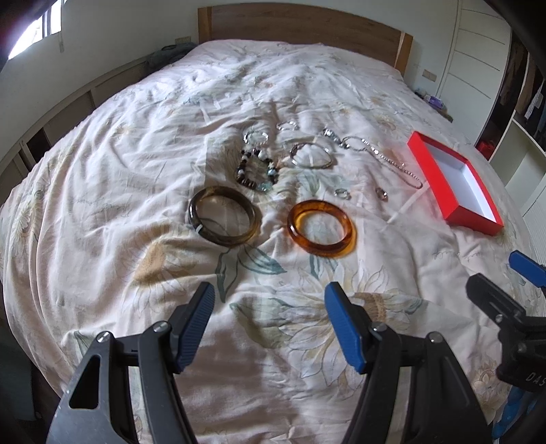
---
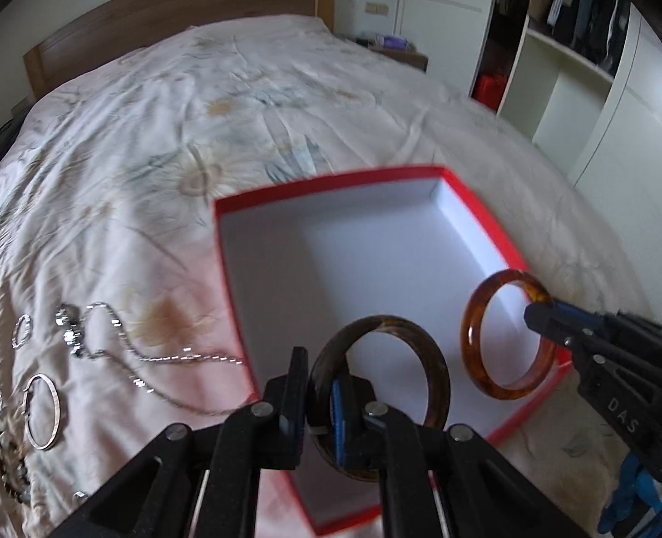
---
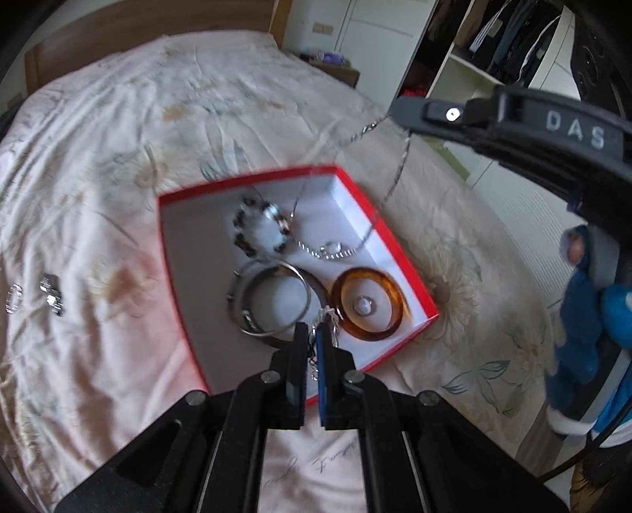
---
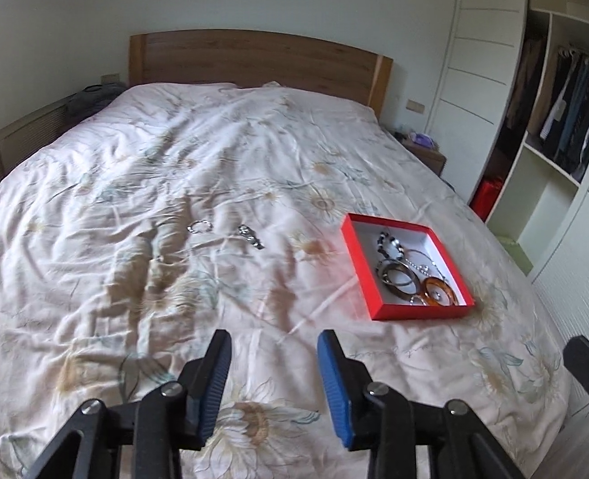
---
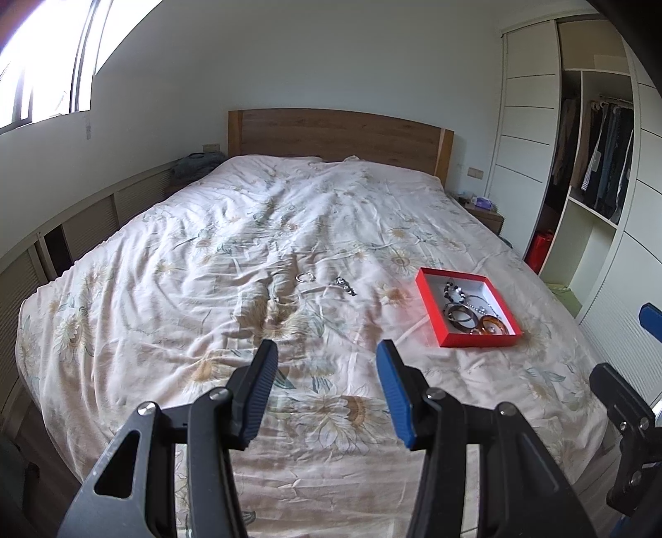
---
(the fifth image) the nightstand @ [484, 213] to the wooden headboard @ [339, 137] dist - 1.327 metres
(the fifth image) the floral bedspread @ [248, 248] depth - 0.641 metres
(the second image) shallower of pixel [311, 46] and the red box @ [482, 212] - the red box @ [482, 212]
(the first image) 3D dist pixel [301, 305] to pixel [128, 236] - 0.188 metres
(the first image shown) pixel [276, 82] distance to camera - 0.525 metres
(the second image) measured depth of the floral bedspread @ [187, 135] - 0.313 metres
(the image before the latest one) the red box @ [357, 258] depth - 0.431 metres
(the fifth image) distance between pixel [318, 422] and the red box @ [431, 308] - 0.313 metres
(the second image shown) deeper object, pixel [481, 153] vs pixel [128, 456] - pixel [481, 153]
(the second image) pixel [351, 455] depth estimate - 0.062 metres
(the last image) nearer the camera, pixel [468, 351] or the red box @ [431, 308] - pixel [468, 351]
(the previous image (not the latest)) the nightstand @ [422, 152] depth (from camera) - 1.810 metres
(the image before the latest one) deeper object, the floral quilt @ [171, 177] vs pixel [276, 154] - pixel [276, 154]
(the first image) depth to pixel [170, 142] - 0.293 metres
